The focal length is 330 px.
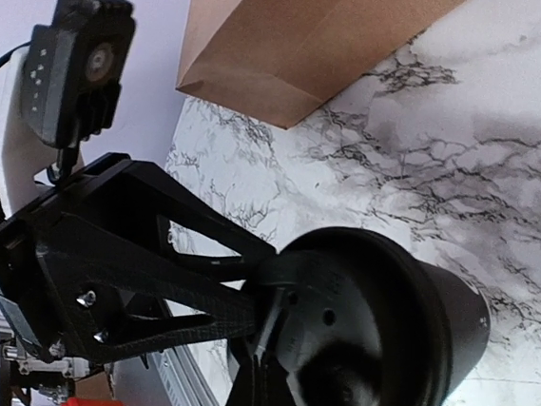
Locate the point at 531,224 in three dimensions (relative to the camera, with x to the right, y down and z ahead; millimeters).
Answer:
(140, 11, 138)

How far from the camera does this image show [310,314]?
9.6cm

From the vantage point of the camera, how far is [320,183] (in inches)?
10.93

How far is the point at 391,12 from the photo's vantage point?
7.90 inches

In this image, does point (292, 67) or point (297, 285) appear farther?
point (292, 67)

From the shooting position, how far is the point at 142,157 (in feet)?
2.16

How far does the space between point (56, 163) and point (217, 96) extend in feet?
0.56

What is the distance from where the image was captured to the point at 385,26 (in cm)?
21.1

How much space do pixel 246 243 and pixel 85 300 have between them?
71 mm

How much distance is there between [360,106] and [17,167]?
0.24m

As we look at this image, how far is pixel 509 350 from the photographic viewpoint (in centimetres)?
13.1

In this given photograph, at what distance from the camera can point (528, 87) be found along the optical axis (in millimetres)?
144

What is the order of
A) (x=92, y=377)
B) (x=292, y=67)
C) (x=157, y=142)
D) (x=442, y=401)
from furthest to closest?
(x=92, y=377), (x=157, y=142), (x=292, y=67), (x=442, y=401)

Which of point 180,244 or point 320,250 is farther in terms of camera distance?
point 180,244

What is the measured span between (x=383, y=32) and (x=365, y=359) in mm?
228

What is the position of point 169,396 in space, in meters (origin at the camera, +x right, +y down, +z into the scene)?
(-0.160, 0.313, 0.451)

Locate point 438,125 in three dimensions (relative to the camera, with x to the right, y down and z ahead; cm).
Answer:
(11.2, -5.1, 19.4)

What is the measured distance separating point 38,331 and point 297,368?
0.324 ft

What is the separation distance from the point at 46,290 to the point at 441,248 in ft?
0.67

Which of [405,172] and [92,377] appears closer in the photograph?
[405,172]

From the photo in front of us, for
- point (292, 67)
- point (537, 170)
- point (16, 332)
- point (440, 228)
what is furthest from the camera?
point (292, 67)

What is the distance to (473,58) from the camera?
0.578 ft

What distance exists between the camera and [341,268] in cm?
8.9
